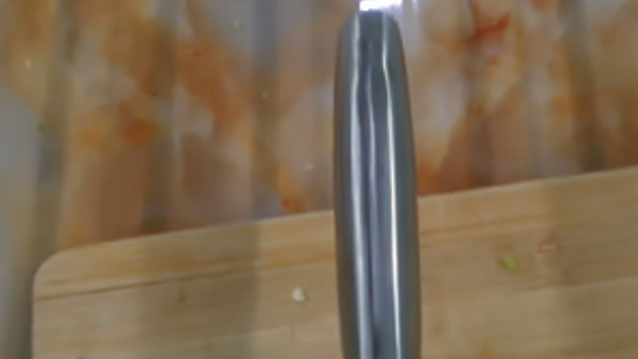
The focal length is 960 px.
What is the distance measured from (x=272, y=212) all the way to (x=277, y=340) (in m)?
0.05

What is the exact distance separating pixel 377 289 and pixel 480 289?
6.80 inches

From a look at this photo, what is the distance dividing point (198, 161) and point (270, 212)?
3.6 centimetres

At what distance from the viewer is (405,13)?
1.252 ft

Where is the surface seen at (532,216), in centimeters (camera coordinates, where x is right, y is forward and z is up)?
(7.3, 32.7, -1.3)

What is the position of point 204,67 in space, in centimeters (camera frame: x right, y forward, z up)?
(-4.5, 38.4, 4.4)

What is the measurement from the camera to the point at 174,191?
0.37 meters

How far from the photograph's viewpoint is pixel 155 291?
0.33 metres

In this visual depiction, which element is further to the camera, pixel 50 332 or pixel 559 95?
pixel 559 95

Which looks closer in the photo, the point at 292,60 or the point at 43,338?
the point at 43,338

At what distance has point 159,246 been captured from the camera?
0.34m

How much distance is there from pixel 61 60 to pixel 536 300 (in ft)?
0.69

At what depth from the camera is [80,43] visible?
394mm

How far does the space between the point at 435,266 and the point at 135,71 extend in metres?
0.15

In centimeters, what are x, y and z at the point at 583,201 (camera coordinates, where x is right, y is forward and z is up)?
(9.1, 32.7, -0.8)

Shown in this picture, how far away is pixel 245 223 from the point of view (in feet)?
1.11

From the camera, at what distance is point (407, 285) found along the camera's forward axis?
0.16 m

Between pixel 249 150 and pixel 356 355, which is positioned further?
pixel 249 150

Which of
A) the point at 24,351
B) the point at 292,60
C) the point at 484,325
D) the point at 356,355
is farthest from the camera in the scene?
the point at 292,60

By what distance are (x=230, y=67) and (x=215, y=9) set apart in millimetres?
27

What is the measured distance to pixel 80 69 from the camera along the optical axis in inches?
15.36

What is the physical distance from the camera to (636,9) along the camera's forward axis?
0.37 meters

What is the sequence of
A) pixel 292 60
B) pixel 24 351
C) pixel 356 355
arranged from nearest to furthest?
pixel 356 355, pixel 24 351, pixel 292 60
